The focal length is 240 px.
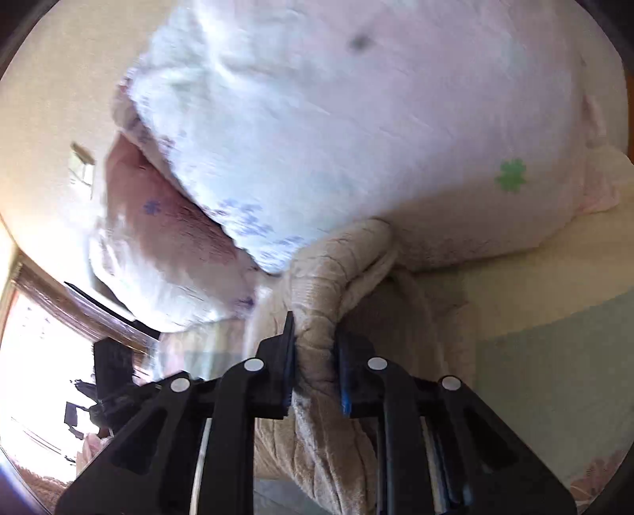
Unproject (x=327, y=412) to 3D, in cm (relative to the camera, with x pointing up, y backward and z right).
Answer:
(-6.3, -9.0, 0.4)

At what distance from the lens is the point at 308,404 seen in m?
0.090

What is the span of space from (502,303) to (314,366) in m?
0.179

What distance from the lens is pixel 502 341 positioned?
15.4 centimetres

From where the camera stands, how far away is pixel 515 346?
14.4 cm

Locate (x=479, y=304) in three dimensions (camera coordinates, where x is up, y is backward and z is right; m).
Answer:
(-0.037, -0.178, 0.142)

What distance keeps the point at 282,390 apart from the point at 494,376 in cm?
18.3

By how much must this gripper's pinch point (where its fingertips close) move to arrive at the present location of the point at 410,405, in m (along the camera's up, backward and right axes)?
(-0.004, 0.072, 0.025)

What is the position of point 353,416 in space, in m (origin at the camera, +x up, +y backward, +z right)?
(-0.049, -0.067, 0.011)

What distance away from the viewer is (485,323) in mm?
169

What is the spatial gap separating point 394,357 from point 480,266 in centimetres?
11.8

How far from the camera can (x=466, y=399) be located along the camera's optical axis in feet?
0.184

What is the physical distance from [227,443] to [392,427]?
42 millimetres

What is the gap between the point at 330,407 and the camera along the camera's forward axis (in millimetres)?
91

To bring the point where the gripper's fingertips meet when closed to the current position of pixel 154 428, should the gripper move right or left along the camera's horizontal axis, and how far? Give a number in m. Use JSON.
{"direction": "left", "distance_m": 0.049}

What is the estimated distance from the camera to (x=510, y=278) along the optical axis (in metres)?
0.168

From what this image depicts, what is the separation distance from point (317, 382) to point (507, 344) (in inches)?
6.75

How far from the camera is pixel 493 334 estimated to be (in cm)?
16.1

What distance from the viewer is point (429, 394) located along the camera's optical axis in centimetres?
6.5

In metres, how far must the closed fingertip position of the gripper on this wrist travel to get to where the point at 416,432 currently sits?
0.085

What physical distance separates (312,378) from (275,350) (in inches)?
0.75
